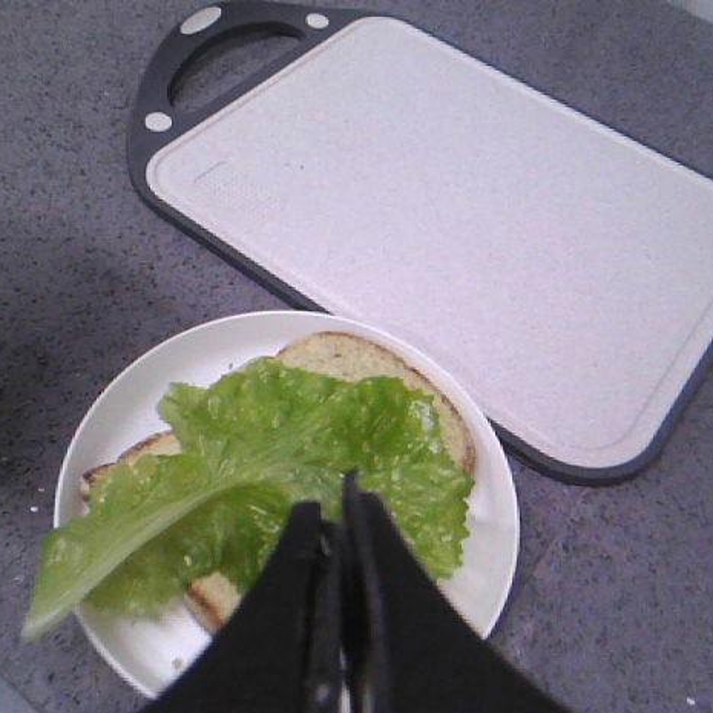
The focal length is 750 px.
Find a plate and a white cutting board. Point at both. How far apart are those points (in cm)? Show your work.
Plate: pixel (147, 650), depth: about 27.5 cm
White cutting board: pixel (427, 198), depth: about 42.9 cm
Difference in the image plane: about 23.0 cm
Depth difference = 42.9 - 27.5 = 15.4 cm
Straight-line distance = sqrt(difference in the image plane^2 + depth difference^2) = sqrt(23.0^2 + 15.4^2) = 27.7 cm
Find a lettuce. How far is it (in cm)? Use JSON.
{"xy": [273, 436], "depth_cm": 29.1}
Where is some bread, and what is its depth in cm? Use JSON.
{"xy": [345, 356], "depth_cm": 33.8}
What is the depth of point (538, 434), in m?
0.343
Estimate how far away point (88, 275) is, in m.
0.382
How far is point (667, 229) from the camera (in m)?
0.431
